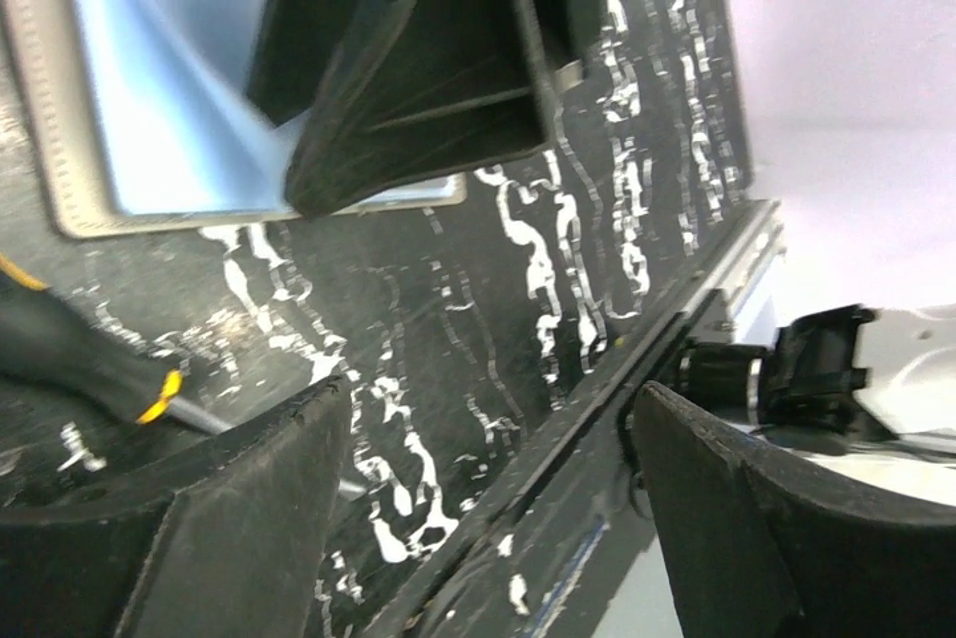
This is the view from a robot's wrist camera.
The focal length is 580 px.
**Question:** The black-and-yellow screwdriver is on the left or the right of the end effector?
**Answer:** My answer: left.

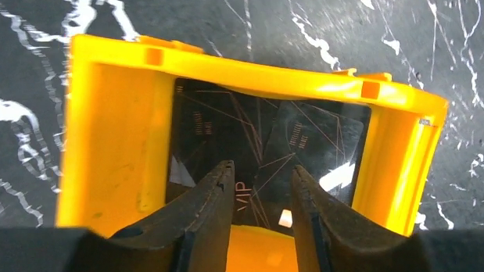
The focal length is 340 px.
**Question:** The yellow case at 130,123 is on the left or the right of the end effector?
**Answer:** My answer: left.

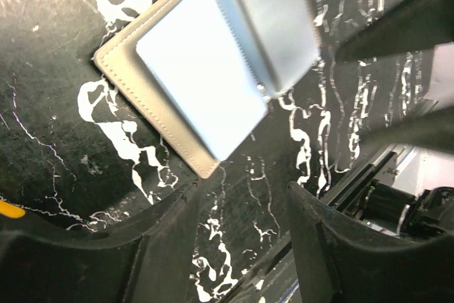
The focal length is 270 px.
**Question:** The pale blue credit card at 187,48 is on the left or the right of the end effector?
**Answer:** My answer: left.

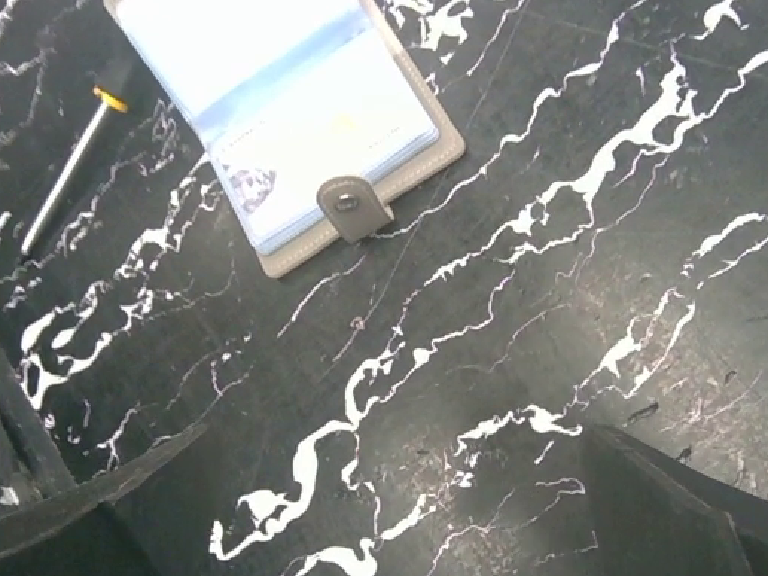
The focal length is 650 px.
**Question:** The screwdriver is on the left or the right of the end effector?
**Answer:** My answer: left.

